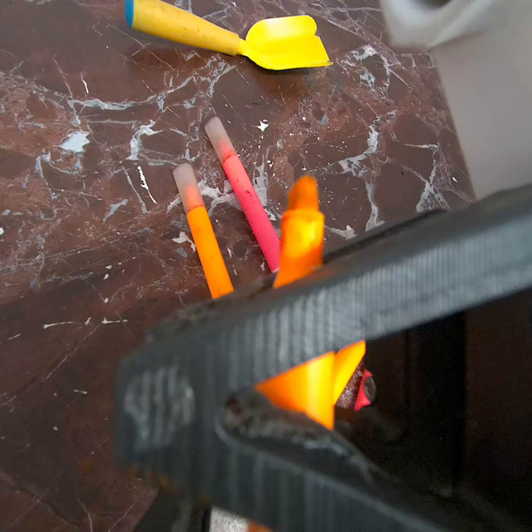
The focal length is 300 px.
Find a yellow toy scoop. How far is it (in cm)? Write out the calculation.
Location: (282, 45)
Endpoints: (128, 25), (324, 46)
Apparent span = √((324 - 128)² + (46 - 25)²) = 197 px
Real span ≈ 20.1 cm
Distance from the camera = focal length × real span / apparent span = 300 × 20.1 / 197 = 30.6 cm
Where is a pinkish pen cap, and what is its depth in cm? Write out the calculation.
Location: (214, 130)
Endpoints: (210, 120), (228, 157)
Apparent span = √((228 - 210)² + (157 - 120)²) = 41 px
Real span ≈ 3.5 cm
Distance from the camera = focal length × real span / apparent span = 300 × 3.5 / 41 = 25.6 cm
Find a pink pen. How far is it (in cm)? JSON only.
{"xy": [241, 183], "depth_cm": 23.6}
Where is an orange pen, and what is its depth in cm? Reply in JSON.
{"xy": [217, 278], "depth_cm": 20.1}
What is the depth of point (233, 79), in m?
0.29
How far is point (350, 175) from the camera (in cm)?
30.0
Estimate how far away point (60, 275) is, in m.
0.18
